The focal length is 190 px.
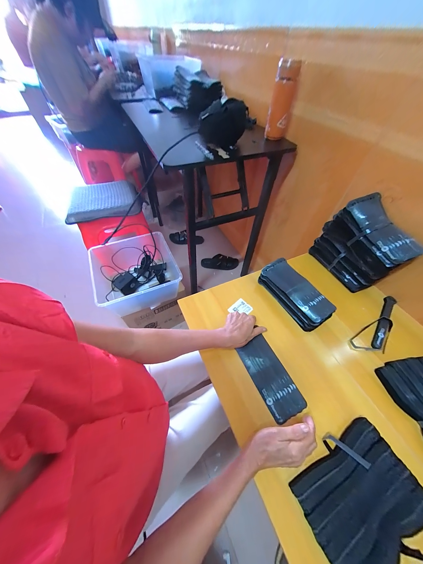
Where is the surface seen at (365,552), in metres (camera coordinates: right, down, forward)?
(0.227, 0.399, 0.280)

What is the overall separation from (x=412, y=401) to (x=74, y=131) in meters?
2.18

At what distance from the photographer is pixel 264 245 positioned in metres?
1.02

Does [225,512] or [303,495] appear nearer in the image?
[225,512]

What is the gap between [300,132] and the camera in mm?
688

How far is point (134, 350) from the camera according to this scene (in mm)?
329

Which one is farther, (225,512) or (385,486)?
(385,486)

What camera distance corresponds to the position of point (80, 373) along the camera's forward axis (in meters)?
0.21

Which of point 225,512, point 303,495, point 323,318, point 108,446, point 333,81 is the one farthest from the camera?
point 333,81

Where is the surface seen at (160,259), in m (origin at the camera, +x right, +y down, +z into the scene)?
(-0.258, -0.115, 0.952)

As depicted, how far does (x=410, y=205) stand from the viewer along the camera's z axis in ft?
1.67

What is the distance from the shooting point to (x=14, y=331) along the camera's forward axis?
17.9cm

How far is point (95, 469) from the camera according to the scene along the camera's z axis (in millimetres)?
198

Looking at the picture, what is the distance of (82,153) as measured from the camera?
1.49 meters

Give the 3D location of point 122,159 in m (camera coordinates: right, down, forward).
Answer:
(-0.708, -0.971, 1.505)

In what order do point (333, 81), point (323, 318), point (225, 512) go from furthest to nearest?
point (333, 81)
point (323, 318)
point (225, 512)

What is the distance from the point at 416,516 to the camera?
0.30 meters

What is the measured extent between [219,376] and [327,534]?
0.30m

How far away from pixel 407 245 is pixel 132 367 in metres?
0.67

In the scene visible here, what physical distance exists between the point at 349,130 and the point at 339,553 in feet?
3.07

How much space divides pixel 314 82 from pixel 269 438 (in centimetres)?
94.0

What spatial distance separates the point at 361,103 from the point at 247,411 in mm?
866
